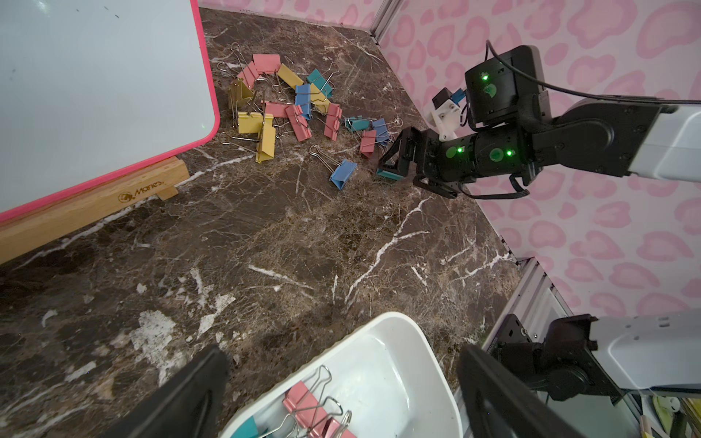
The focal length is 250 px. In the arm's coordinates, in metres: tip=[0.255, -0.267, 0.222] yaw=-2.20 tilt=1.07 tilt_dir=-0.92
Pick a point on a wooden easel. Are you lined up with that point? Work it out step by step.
Wooden easel: pixel (91, 212)
Going straight down, the gripper lands at: (251, 367)
Error right in the picture ≈ -0.154 m
Error up in the picture ≈ 0.102 m
Picture right, in the arm's axes = (cos(yaw), sin(yaw)) = (cos(-2.20), sin(-2.20)) = (-0.589, -0.808)
Picture up, in the arm's axes = (-sin(yaw), cos(yaw)) = (0.808, -0.589)
Move = error right * picture right + error up * picture up = -0.154 * (-0.589, -0.808) + 0.102 * (0.808, -0.589) = (0.173, 0.064) m
Target = tip + move = (0.255, -0.267) + (0.173, 0.064) = (0.428, -0.203) m
Length of the move = sqrt(0.173^2 + 0.064^2) = 0.184 m
Lined up (within 0.02 m)? 0.184 >= 0.02, so no
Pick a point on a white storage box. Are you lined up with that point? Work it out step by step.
White storage box: pixel (379, 364)
Going straight down, the gripper lands at: (251, 367)
Error right in the picture ≈ 0.158 m
Error up in the picture ≈ 0.004 m
Picture right, in the arm's axes = (cos(yaw), sin(yaw)) = (cos(-2.20), sin(-2.20)) = (-0.589, -0.808)
Picture up, in the arm's axes = (-sin(yaw), cos(yaw)) = (0.808, -0.589)
Move = error right * picture right + error up * picture up = 0.158 * (-0.589, -0.808) + 0.004 * (0.808, -0.589) = (-0.090, -0.130) m
Target = tip + move = (0.255, -0.267) + (-0.090, -0.130) = (0.165, -0.397) m
Length of the move = sqrt((-0.090)^2 + (-0.130)^2) = 0.158 m
Lined up (within 0.02 m)? 0.158 >= 0.02, so no
